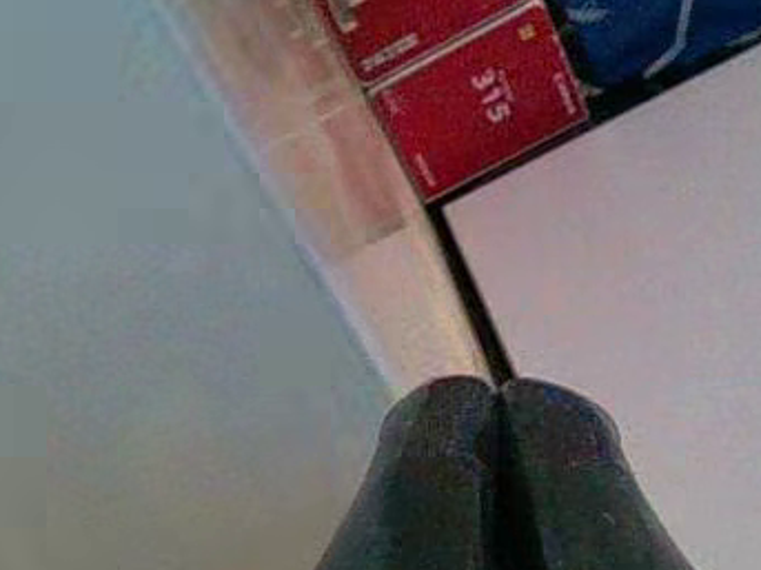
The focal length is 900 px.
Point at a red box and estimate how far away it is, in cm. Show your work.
Pixel: (498, 94)
Opposite edges: (396, 146), (563, 59)
Size in pixels = √((563 − 396)² + (146 − 59)²) = 188 px
True size ≈ 14.9 cm
Distance from the camera = focal length × true size ÷ size in pixels = 900 × 14.9 ÷ 188 = 71.3 cm
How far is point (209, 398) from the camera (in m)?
0.137
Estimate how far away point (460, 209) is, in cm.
66.8
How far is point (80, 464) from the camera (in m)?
0.143
